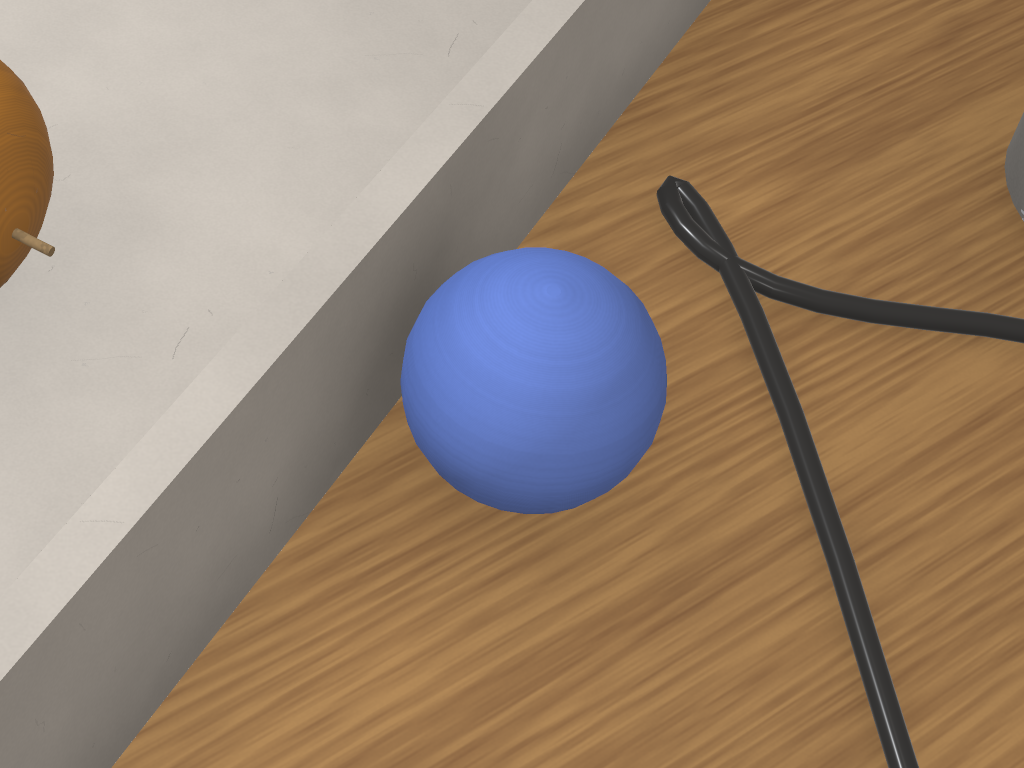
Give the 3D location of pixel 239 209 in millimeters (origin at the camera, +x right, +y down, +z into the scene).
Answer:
(-71, -46, 508)

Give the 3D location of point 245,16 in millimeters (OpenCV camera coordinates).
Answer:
(-77, -106, 558)

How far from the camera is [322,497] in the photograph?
0.456 metres

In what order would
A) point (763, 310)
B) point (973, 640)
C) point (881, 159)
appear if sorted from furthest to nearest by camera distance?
point (881, 159) → point (763, 310) → point (973, 640)

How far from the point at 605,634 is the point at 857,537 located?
71 mm

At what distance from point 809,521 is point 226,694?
0.147 meters

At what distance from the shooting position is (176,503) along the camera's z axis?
369mm

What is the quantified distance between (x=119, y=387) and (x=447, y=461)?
8.8cm

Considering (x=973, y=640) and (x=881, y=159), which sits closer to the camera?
(x=973, y=640)

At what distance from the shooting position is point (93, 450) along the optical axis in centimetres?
45.2

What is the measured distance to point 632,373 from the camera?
42.6cm

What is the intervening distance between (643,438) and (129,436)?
0.121 m

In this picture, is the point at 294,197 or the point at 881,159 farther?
the point at 881,159

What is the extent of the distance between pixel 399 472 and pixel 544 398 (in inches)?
2.38

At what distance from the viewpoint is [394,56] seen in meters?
0.555

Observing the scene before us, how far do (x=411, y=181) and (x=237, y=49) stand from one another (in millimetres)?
148

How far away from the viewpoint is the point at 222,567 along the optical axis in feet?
1.350

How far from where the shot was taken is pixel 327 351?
410 millimetres

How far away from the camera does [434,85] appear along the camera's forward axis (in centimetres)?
55.0

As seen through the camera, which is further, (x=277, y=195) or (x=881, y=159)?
(x=881, y=159)

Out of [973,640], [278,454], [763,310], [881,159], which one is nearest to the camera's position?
[278,454]

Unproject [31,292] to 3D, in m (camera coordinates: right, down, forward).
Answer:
(-0.119, -0.023, 0.481)

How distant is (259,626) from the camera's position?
43.1 centimetres
